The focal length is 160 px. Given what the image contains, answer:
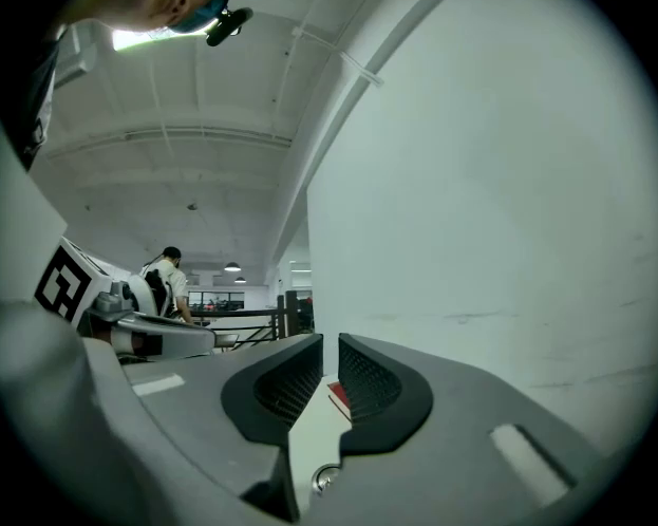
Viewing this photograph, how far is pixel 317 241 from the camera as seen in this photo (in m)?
1.11

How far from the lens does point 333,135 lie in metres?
0.87

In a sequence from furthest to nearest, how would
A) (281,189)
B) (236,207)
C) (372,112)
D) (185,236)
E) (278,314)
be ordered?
(185,236), (236,207), (281,189), (278,314), (372,112)

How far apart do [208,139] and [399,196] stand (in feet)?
8.82

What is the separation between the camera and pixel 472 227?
26.6cm

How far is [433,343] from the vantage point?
340 millimetres

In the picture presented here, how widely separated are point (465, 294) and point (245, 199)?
13.564 feet

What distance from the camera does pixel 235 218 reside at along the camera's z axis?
155.11 inches

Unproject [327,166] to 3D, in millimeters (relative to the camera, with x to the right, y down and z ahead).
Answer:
(-8, -652, 967)

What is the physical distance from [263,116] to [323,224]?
188.5 cm

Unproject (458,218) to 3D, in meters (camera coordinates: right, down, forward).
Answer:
(0.295, -0.100, 0.293)

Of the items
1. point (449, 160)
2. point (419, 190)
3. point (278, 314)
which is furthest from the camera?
point (278, 314)

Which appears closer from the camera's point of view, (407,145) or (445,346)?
(445,346)

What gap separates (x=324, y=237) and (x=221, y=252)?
5.90 metres

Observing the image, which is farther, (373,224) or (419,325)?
(373,224)

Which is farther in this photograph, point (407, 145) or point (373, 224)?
point (373, 224)

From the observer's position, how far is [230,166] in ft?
7.96

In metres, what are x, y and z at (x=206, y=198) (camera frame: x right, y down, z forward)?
(-2.892, -1.510, 3.028)

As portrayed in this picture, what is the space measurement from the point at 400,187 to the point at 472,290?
0.36m

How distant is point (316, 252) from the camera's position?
3.673 ft

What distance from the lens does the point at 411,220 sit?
0.42 m

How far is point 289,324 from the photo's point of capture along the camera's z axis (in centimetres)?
215.0

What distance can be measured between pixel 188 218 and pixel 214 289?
2.71 metres
